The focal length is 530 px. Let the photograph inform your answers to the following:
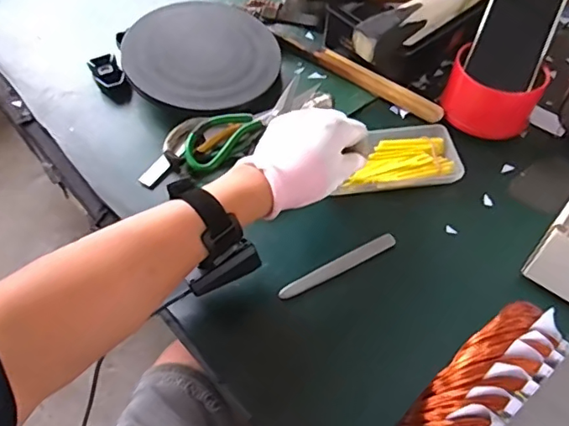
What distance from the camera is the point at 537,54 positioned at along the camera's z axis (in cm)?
62.3

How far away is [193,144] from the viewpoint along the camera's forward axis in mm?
608

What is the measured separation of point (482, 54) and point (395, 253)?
275 millimetres

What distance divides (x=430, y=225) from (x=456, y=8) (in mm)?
281

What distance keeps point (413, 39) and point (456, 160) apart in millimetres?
156

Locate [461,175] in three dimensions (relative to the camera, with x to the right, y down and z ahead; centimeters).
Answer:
(19.2, -4.0, 58.3)

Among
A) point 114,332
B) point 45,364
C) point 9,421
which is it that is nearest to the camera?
point 9,421

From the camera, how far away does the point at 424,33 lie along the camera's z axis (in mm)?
637

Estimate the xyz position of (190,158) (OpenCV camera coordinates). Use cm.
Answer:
(-10.5, -6.0, 59.1)

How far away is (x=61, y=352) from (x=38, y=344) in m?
0.020

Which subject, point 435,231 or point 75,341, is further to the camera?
point 435,231

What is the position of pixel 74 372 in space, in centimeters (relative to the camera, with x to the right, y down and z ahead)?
(-15.4, 11.7, 38.7)

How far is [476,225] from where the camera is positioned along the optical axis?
1.859 feet

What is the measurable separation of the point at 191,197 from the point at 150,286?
8.5 centimetres

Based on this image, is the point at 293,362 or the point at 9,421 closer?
the point at 9,421

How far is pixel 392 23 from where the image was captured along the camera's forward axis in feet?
1.972

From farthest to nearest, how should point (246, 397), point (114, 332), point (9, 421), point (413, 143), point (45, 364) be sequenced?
1. point (413, 143)
2. point (246, 397)
3. point (114, 332)
4. point (45, 364)
5. point (9, 421)

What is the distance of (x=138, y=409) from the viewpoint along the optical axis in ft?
2.067

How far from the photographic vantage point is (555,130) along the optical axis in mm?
624

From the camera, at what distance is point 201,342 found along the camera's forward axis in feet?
1.631

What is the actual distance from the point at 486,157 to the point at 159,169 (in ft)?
1.238

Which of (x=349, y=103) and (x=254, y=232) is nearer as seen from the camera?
(x=254, y=232)

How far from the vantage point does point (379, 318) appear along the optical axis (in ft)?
1.642
